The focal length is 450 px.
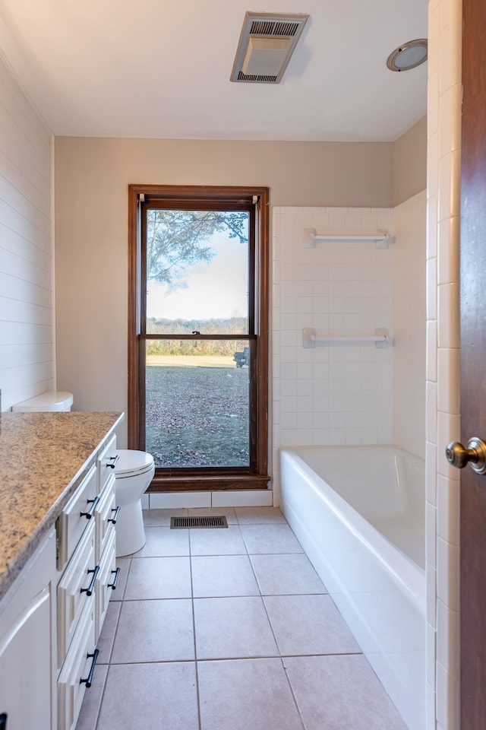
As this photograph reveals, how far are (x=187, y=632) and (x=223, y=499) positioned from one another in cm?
134

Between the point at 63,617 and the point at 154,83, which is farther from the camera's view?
the point at 154,83

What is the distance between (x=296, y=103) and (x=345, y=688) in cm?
282

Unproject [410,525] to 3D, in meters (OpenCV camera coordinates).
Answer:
(0.99, 0.95, 2.69)

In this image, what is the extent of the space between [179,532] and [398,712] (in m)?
1.57

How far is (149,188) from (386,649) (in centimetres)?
282

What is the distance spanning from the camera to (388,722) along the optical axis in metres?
1.39

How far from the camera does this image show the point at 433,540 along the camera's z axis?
1137 millimetres

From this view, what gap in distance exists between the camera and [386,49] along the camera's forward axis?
214 cm

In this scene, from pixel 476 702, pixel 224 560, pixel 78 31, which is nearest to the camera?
pixel 476 702

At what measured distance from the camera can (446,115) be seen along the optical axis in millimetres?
1077

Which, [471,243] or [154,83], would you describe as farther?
[154,83]

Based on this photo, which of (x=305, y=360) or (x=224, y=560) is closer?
(x=224, y=560)

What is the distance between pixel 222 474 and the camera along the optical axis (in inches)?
126

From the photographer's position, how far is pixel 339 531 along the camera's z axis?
1.96m

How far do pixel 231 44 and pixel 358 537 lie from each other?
2229 millimetres

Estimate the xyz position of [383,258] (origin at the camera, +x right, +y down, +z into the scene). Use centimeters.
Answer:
(98, -74, 317)

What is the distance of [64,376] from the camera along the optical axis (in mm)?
3010

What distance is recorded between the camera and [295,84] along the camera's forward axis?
2.42m

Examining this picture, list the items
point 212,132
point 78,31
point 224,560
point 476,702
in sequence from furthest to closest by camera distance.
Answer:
1. point 212,132
2. point 224,560
3. point 78,31
4. point 476,702

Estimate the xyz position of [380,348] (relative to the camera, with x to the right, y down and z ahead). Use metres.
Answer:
(0.96, -0.11, 3.19)

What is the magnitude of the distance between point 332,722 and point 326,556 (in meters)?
0.77

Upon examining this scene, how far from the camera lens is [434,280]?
1.14m
